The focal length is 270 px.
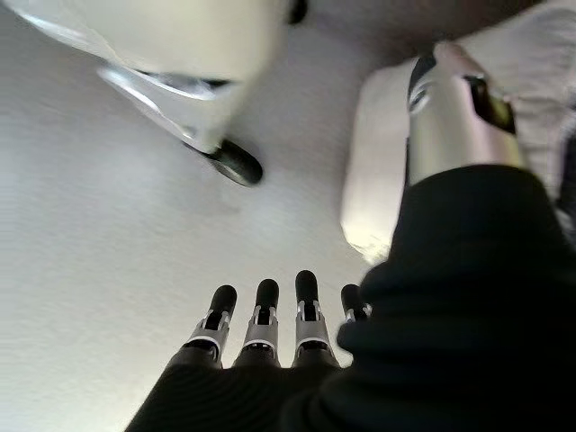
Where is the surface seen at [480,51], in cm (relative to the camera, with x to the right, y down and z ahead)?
(22.9, -19.3, 31.8)

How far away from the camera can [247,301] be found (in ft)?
1.860

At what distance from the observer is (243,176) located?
0.527 metres

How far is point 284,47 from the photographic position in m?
0.529

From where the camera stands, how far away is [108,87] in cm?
49.5

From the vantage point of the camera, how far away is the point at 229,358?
575mm

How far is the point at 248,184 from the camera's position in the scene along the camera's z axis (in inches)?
21.20

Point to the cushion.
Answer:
[373, 189]

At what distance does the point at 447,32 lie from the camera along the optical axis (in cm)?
57.5

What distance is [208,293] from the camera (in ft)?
1.816

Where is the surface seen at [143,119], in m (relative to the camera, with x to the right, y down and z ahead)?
(-0.252, -0.182, 0.506)
